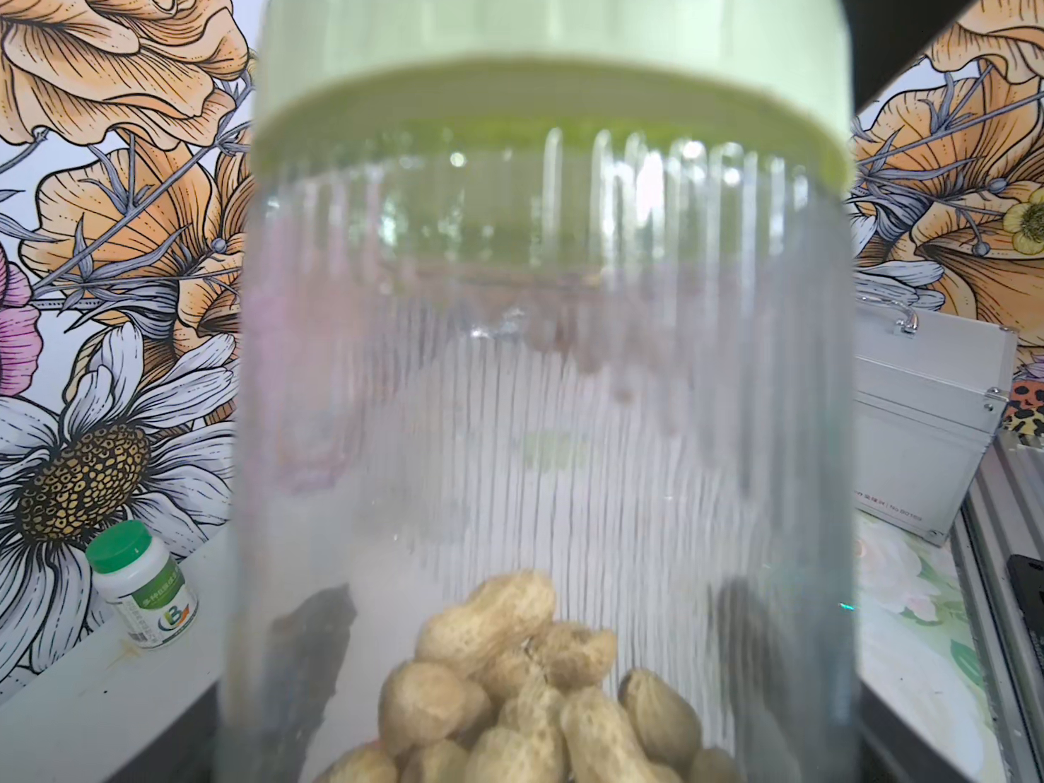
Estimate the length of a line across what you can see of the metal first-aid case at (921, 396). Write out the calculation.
True size ≈ 21.1 cm
Endpoints: (893, 523), (940, 314)
Size in pixels = √((940 - 893)² + (523 - 314)²) = 214 px
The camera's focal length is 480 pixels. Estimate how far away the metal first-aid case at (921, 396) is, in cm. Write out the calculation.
Distance from the camera = focal length · true size / size in pixels = 480 · 21.1 / 214 = 47.3 cm
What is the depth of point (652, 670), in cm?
6.4
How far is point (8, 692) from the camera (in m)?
0.40
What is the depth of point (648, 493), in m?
0.09
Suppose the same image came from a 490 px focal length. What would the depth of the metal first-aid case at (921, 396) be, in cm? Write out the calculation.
Distance from the camera = focal length · true size / size in pixels = 490 · 21.1 / 214 = 48.3 cm
